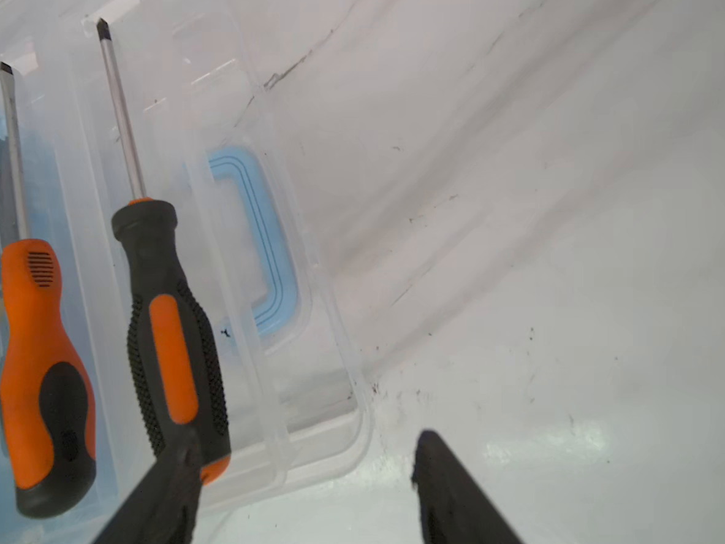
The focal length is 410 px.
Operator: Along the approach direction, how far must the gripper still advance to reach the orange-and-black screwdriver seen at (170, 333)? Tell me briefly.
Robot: It's 4.8 cm.
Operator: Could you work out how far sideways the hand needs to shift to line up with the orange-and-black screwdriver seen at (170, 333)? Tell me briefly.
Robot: From here, 4.4 cm left.
